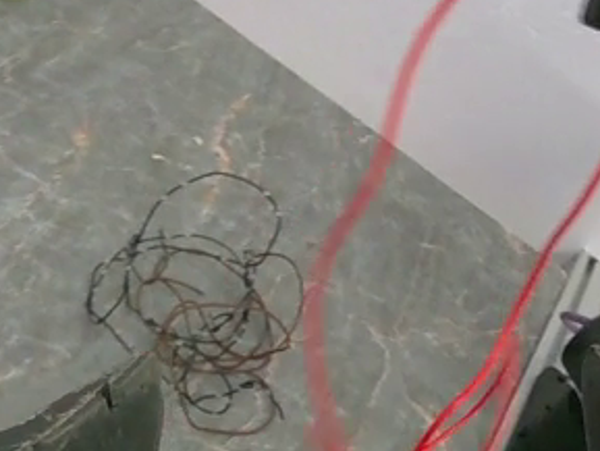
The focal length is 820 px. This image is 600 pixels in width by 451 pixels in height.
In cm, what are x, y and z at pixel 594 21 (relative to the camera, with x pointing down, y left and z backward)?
(-4.1, -6.0, -16.2)

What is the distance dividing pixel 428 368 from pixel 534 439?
0.092 meters

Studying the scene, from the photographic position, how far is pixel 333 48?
836 mm

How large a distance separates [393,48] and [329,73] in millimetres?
77

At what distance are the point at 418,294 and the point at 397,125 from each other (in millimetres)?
247

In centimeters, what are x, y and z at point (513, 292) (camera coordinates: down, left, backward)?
(5.9, -18.9, -70.2)

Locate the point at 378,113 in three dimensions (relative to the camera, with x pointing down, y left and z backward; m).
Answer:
(-0.114, -0.082, -0.838)

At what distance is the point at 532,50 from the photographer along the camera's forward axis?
74.2 centimetres

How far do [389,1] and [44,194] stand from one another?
39.4 cm

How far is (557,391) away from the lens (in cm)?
60.6

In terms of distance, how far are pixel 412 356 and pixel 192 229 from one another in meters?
0.183

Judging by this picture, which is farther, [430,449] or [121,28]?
[121,28]

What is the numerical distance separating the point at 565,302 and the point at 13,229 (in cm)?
46.8

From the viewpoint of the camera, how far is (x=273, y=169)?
27.02 inches

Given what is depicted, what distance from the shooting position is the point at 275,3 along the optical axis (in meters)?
0.847

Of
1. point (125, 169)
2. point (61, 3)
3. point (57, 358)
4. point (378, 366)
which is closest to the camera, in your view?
point (57, 358)

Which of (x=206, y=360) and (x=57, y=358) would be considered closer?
(x=57, y=358)

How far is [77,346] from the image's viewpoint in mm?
479

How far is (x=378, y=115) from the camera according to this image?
2.751 feet

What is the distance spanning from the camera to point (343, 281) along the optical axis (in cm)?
61.8

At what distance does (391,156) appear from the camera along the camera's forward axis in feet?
2.561

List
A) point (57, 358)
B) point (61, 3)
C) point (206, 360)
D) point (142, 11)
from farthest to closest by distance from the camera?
point (142, 11) > point (61, 3) > point (206, 360) > point (57, 358)

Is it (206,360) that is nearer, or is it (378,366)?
(206,360)
